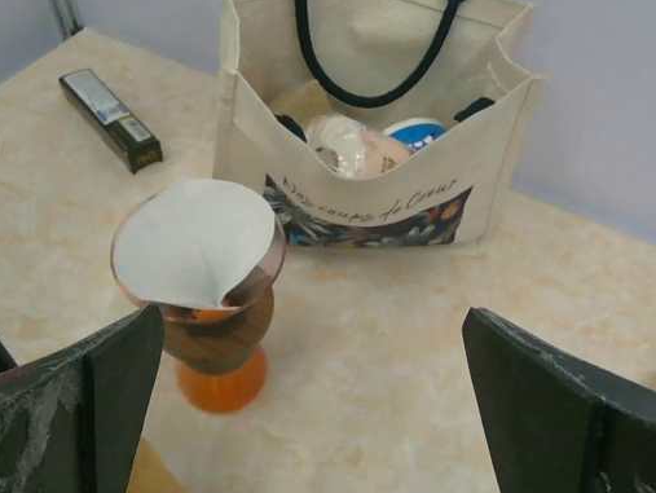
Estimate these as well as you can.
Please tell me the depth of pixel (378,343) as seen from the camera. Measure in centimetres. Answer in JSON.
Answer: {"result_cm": 54.6}
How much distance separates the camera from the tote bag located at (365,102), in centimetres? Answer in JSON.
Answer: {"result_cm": 60.3}
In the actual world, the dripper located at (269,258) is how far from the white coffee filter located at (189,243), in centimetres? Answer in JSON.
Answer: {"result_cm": 7.3}
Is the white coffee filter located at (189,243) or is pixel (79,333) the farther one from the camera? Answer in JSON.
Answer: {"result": "pixel (79,333)"}
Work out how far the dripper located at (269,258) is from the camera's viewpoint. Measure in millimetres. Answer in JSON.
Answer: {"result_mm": 329}
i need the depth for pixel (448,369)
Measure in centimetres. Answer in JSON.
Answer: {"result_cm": 53.6}
